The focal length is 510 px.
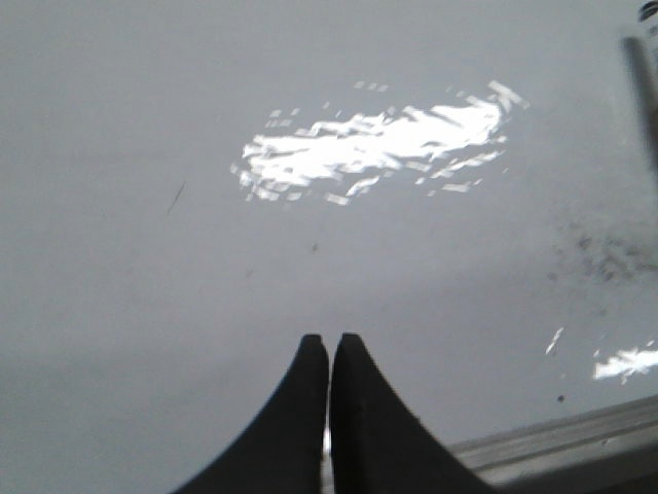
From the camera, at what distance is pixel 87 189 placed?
0.236 metres

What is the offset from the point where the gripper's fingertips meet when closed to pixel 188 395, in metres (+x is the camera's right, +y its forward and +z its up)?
(-0.062, 0.109, -0.042)

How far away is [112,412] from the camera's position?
21.9 centimetres

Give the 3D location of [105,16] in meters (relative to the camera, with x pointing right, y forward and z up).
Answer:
(-0.113, 0.258, 0.105)

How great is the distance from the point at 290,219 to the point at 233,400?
0.285 feet

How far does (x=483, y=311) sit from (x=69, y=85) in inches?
9.17

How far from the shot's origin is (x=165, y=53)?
259 mm

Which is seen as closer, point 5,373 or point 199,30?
point 5,373

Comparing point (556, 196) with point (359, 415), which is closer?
point (359, 415)

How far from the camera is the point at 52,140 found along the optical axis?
0.788ft

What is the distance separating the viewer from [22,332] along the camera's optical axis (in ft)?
0.718

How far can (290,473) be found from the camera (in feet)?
0.211

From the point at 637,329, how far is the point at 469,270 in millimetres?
96

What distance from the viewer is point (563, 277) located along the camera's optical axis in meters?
0.269

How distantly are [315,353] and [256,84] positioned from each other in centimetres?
19.1

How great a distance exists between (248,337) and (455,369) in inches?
4.06

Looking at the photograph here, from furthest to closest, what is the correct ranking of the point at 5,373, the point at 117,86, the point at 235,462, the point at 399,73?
the point at 399,73 > the point at 117,86 > the point at 5,373 > the point at 235,462

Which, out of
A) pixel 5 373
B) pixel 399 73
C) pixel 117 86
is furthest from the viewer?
pixel 399 73

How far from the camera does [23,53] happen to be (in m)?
0.249

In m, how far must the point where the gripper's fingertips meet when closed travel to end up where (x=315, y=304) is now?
0.127

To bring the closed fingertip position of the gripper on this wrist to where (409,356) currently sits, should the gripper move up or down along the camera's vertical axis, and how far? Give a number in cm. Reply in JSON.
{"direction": "down", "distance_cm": 3.1}

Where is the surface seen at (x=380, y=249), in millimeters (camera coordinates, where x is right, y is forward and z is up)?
(26, 254, -12)

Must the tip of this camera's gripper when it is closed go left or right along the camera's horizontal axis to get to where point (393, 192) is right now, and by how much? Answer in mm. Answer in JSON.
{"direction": "right", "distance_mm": 33}

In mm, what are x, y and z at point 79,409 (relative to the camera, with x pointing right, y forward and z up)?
(-106, 217, -78)

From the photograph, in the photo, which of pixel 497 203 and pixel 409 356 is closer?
pixel 409 356

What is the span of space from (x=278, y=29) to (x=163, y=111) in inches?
2.96

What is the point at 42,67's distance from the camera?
0.814ft
